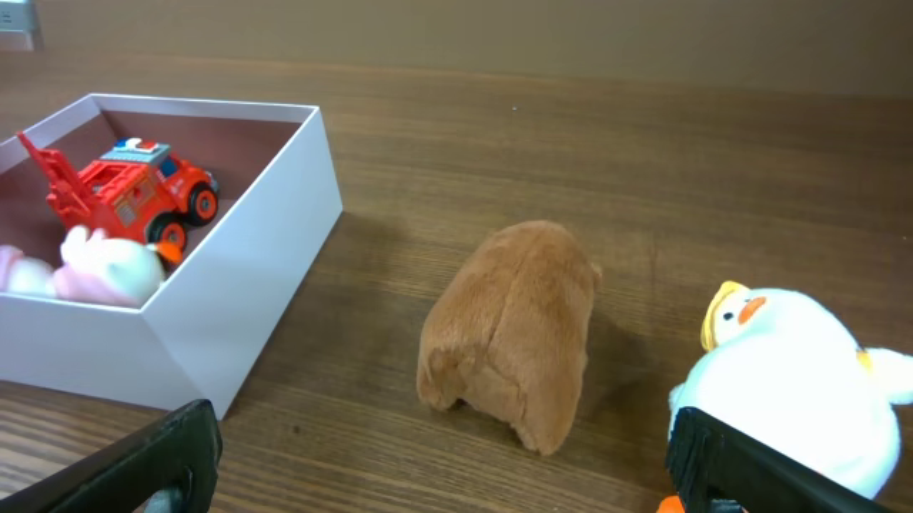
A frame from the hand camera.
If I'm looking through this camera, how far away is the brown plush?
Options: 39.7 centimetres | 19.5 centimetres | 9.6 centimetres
19.5 centimetres
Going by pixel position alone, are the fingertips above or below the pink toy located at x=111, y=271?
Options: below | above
below
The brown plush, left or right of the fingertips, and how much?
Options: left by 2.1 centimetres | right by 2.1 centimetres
right by 2.1 centimetres
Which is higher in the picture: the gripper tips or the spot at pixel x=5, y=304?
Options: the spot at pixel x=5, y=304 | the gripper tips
the spot at pixel x=5, y=304
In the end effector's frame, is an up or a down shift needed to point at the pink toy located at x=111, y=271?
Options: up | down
down
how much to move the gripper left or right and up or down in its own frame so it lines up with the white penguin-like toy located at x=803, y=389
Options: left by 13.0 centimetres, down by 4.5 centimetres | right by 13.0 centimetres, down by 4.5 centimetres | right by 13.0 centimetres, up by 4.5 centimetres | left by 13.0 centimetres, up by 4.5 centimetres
right by 13.0 centimetres, down by 4.5 centimetres
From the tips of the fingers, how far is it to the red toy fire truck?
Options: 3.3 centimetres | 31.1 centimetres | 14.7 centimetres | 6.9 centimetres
31.1 centimetres
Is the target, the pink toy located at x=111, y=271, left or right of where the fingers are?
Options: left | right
left
